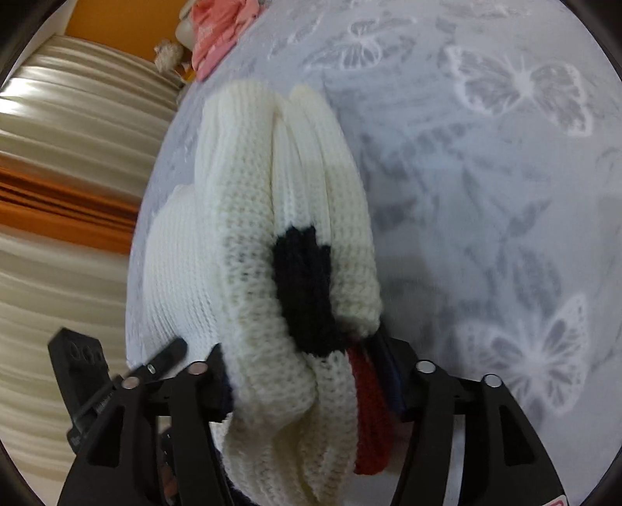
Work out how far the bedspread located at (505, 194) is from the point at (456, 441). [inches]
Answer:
approximately 4.7 in
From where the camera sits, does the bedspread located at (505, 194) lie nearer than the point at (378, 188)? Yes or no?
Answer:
yes
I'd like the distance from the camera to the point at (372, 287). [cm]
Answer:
approximately 9.3 cm
